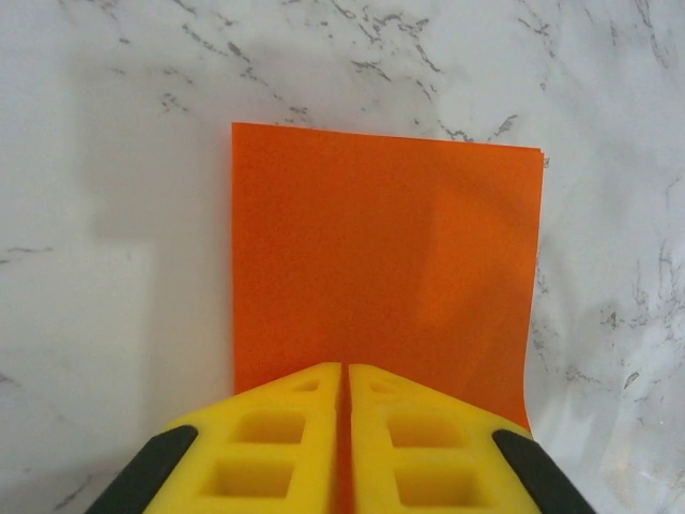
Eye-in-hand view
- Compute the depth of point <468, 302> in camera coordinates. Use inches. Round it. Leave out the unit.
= 4
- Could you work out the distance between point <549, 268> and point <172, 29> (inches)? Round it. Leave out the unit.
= 5
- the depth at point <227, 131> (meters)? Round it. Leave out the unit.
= 0.07
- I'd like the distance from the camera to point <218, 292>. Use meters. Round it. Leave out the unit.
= 0.08
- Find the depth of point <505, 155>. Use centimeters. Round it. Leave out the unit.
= 11
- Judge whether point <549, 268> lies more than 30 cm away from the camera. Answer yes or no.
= No
